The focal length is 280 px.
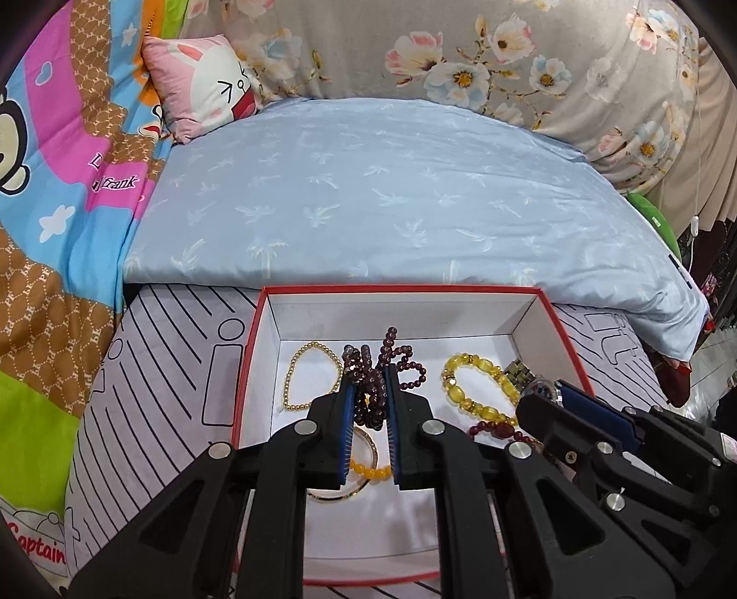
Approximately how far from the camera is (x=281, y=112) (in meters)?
0.648

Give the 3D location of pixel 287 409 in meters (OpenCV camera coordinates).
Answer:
(-0.060, 0.081, 0.193)

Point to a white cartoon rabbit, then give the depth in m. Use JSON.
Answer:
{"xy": [207, 83], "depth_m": 0.472}

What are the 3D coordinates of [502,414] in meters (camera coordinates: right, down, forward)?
(0.107, 0.091, 0.195)

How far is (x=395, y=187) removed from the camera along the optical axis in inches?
14.46

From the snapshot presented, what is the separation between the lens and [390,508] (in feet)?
0.492

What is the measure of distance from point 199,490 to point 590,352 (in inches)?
13.72

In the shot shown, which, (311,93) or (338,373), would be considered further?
(311,93)

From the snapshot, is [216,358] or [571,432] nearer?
[571,432]

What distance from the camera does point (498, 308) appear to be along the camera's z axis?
225 millimetres

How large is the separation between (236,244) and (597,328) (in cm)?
42.7

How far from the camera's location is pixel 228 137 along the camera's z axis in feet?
1.685

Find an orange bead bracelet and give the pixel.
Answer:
[369,471]

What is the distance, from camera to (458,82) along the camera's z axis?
0.696m

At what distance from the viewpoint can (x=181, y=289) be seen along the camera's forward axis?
26.1 centimetres

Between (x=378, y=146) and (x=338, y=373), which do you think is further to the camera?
(x=378, y=146)

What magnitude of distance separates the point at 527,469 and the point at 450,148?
0.624m

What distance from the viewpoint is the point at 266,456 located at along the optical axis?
0.210ft

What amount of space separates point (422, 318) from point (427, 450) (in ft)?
0.525
